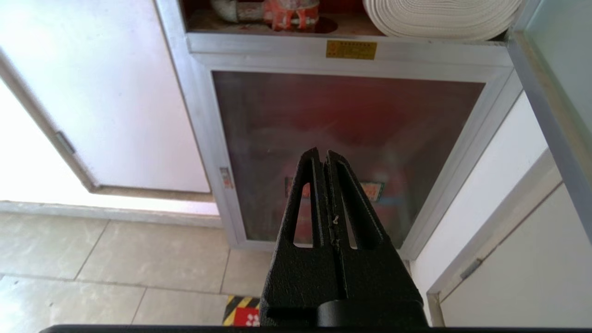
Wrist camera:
Is the distance from the camera to the point at (254, 35) greater than the distance to the point at (118, 230)?
1. Yes
2. No
2. No
Checking: how far is the point at (127, 251) from my camera right now?
1. 0.93 m
2. 1.31 m
3. 0.47 m
4. 0.66 m
2. 1.31 m
Tell me how much more distant the point at (254, 281) is than the point at (482, 171).
1. 0.87 m
2. 0.50 m
2. 0.50 m
Estimate the distance from the camera to the point at (240, 160).
1. 0.81 m
2. 0.41 m
1. 0.81 m
